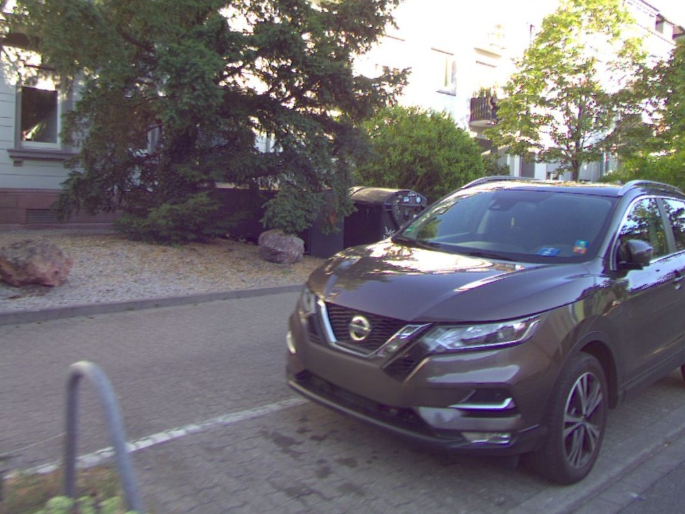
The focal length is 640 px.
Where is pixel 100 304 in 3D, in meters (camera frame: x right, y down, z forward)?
(-2.67, 0.52, 6.86)

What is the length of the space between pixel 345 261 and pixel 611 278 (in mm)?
1476

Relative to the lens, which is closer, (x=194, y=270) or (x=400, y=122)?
(x=194, y=270)

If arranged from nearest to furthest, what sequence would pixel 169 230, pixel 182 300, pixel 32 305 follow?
pixel 32 305 → pixel 182 300 → pixel 169 230

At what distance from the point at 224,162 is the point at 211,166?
0.69 feet

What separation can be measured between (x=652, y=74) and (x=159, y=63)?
18.9m

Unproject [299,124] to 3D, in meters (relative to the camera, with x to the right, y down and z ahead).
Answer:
(-0.64, -1.87, 9.35)

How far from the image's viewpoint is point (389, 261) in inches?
159

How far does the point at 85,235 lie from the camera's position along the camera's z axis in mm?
11640

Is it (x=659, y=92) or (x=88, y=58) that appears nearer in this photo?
(x=88, y=58)

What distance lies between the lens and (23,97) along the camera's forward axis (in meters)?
15.6

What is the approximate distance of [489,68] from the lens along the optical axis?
27.2m

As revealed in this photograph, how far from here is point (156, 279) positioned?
8346mm

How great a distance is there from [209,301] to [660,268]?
4942 millimetres

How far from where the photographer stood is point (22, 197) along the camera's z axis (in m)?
13.0

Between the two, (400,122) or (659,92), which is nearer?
(400,122)

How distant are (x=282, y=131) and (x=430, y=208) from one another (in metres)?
5.61

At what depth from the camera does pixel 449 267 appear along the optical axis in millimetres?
3708

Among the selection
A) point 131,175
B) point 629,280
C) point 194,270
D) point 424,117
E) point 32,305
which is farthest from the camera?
point 424,117

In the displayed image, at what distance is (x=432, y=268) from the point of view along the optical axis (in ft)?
12.2

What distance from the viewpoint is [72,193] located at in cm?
1094

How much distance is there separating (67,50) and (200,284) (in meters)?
3.39

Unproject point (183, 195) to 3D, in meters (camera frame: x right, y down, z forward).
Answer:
(-2.76, -1.01, 10.85)
